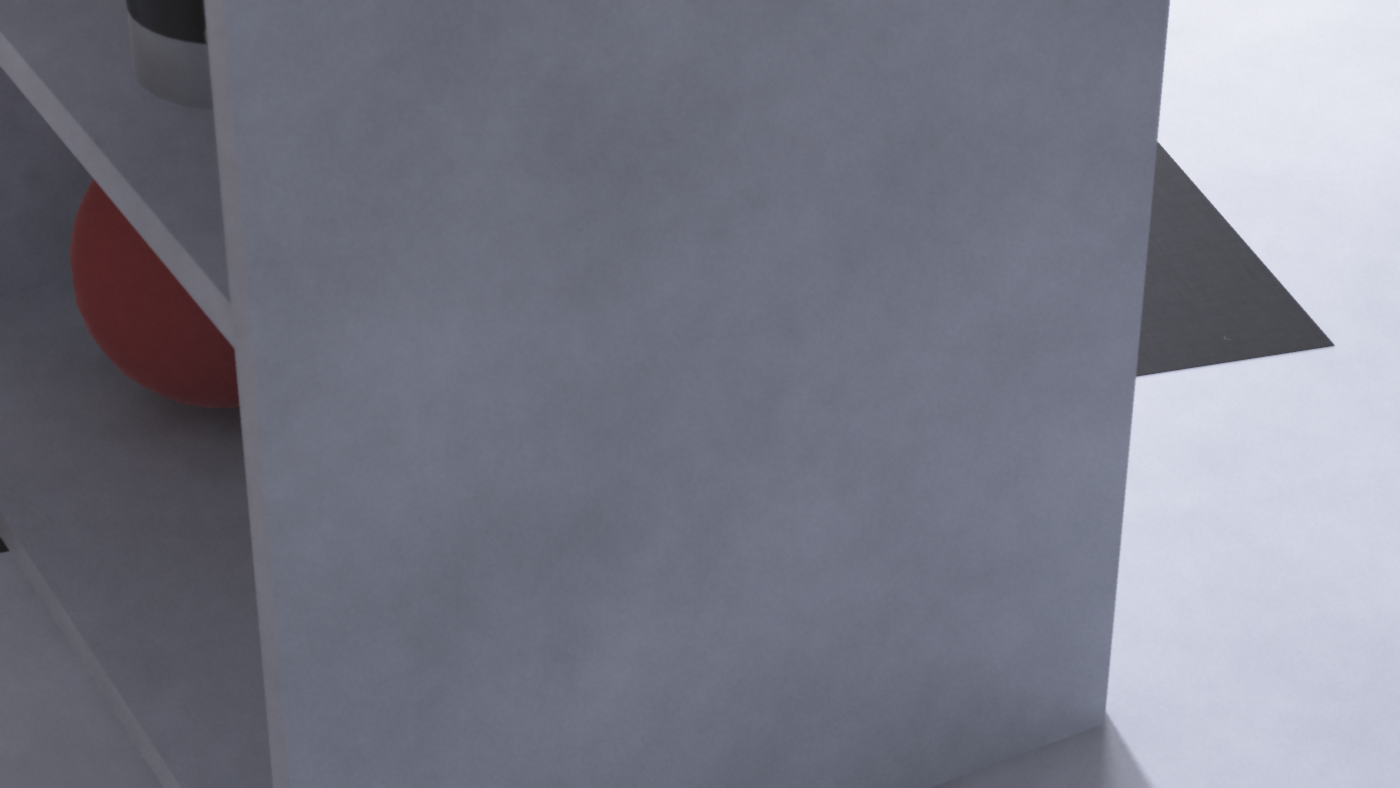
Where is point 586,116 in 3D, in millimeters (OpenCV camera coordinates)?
(-21, -52, 593)

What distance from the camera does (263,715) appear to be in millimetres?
739

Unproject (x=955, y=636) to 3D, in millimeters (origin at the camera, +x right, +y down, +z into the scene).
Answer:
(57, 54, 712)

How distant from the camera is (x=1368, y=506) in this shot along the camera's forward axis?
32.70 inches

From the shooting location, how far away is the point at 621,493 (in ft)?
2.11

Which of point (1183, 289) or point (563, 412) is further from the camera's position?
point (1183, 289)

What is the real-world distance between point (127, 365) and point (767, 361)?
0.24m

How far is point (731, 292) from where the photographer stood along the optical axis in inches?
24.84

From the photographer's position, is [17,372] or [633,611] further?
[17,372]

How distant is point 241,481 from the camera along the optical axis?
82.1 centimetres

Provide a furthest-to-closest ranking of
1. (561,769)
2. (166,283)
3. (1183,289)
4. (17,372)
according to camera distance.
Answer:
(1183,289)
(17,372)
(166,283)
(561,769)

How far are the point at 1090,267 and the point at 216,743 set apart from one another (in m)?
0.23

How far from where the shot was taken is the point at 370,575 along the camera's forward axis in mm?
620

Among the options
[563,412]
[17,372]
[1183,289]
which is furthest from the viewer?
[1183,289]

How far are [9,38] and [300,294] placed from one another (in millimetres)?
138

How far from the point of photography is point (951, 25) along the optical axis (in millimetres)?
626

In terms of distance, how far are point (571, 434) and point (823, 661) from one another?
0.10 meters

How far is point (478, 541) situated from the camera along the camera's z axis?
0.63 meters

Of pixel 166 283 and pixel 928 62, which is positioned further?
pixel 166 283

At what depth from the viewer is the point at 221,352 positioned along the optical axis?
811mm

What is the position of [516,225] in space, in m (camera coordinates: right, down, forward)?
(-0.034, -0.032, 0.597)

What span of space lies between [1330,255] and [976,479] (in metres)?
0.29
